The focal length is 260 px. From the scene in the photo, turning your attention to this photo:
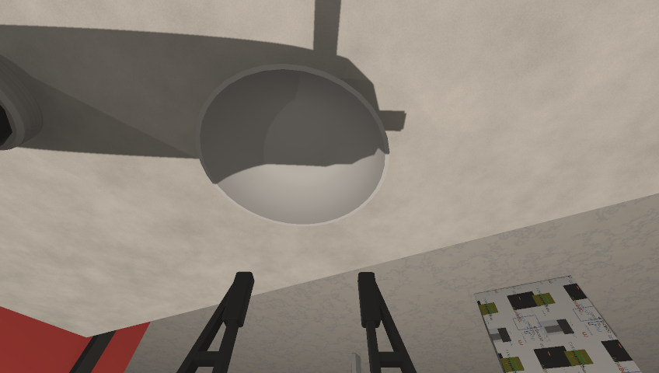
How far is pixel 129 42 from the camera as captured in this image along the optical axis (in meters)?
0.177

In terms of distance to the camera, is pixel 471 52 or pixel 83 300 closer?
pixel 471 52

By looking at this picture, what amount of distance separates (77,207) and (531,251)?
1.711 metres

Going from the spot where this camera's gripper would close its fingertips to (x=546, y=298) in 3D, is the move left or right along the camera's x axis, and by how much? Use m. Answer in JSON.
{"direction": "right", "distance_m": 1.208}

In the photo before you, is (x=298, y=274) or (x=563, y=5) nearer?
(x=563, y=5)

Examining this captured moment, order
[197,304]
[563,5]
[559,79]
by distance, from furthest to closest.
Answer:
[197,304], [559,79], [563,5]

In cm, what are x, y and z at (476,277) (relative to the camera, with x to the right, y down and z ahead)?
(85.2, 52.8, 151.9)

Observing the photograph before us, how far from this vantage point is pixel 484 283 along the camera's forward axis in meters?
1.554

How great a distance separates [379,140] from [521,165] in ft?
0.464

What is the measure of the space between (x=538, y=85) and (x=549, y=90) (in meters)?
0.011

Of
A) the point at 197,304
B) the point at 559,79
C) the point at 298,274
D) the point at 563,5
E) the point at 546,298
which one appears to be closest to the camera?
the point at 563,5

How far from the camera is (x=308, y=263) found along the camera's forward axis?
0.342m

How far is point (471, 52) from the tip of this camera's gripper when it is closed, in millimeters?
176

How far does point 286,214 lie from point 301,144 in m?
0.067

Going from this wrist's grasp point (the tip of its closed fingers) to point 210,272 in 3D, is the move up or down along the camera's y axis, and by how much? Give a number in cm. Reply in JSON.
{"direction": "down", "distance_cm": 8.2}

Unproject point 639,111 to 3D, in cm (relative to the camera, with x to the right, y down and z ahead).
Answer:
(23.2, -5.6, 19.6)

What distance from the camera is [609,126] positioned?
0.672 ft

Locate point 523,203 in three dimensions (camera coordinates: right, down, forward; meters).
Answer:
(0.193, 0.017, 0.261)

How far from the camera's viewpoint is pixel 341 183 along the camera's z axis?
23.4 centimetres

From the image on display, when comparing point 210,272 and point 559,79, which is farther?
point 210,272

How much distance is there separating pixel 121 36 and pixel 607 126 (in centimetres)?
36.0

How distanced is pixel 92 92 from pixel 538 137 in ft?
1.156

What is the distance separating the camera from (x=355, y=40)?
0.563 feet

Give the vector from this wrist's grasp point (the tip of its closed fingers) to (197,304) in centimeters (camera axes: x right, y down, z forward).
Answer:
(-20.6, 15.5, 32.0)

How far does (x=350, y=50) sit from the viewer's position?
0.176 meters

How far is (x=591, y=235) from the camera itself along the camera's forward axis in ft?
4.092

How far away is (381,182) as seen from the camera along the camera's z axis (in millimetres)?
204
